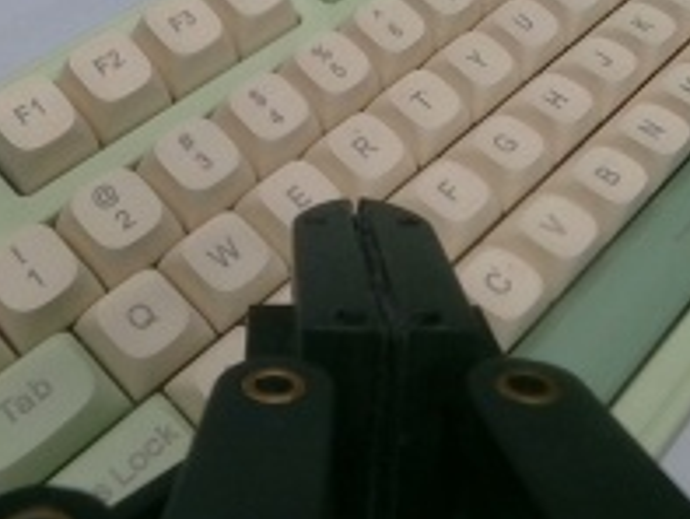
the point at (432, 415)–the point at (523, 422) distance (inches): 0.5
the point at (635, 415) → the point at (271, 120) length (inches): 3.4
distance camera to the point at (271, 120) (inches): 5.9
depth order the point at (523, 422) vs the point at (85, 447) - farther: point at (85, 447)
